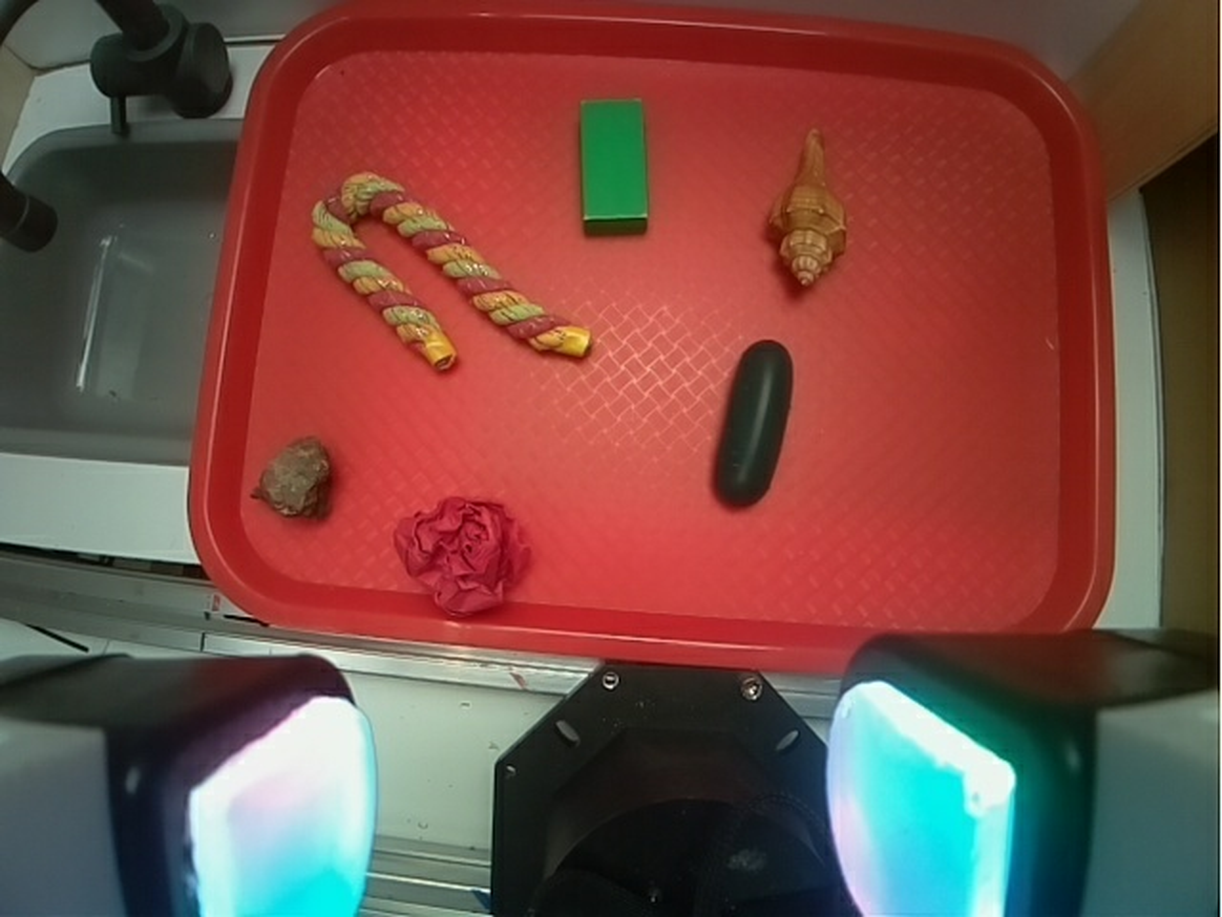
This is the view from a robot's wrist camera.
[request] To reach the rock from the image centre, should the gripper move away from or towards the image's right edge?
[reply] Away from.
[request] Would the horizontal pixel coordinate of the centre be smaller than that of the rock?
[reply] No.
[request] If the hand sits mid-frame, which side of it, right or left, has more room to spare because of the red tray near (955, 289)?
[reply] Left.
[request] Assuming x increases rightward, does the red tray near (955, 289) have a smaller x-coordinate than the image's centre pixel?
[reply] No.
